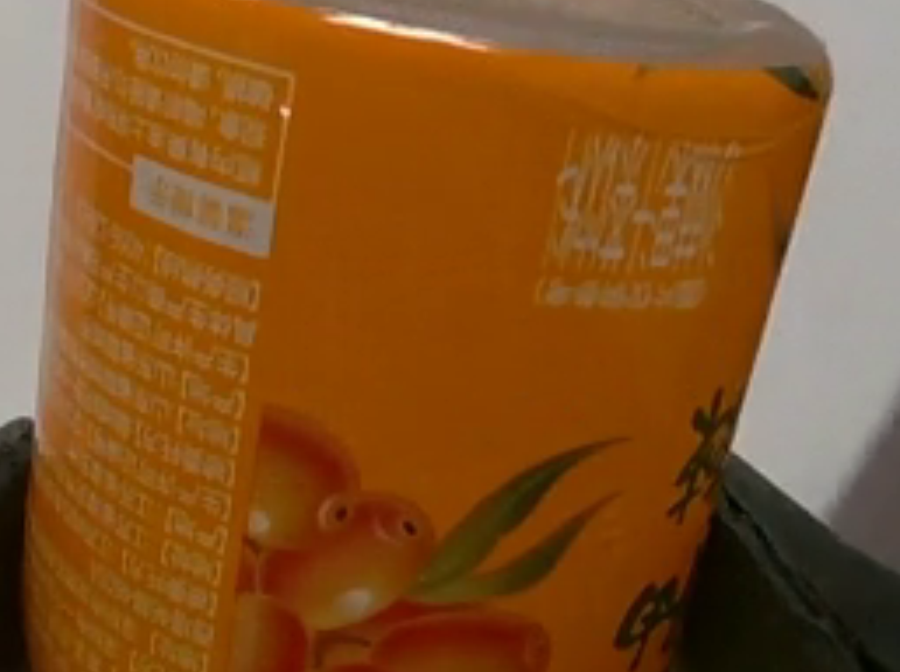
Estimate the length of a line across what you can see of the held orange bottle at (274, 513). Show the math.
Real size ≈ 5.5 cm
Edge pixels: (34, 479), (690, 573)
Size in pixels = √((690 − 34)² + (573 − 479)²) = 663 px
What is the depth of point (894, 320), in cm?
43.3
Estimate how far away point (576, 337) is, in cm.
9.3
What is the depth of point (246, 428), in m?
0.096
